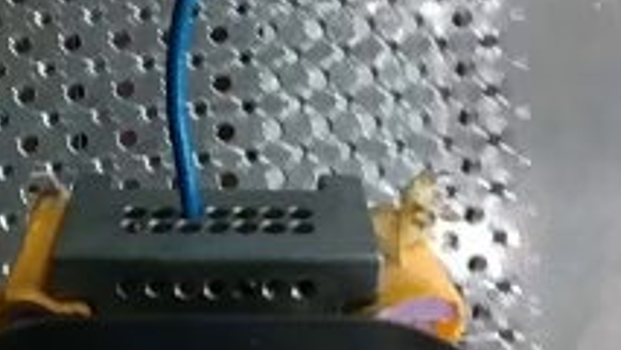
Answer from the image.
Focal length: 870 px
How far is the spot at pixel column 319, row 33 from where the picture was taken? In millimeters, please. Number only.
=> 362
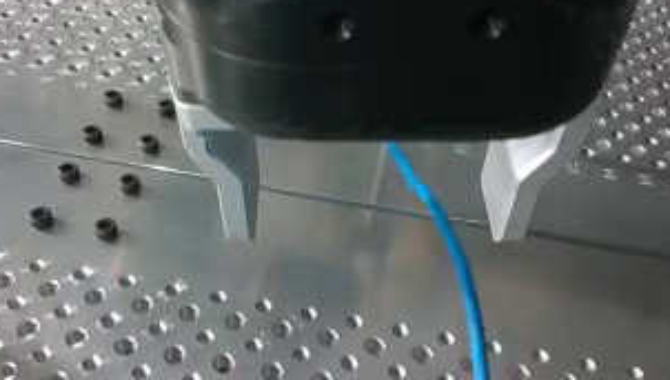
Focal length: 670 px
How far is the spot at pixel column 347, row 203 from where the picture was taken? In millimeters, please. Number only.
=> 342
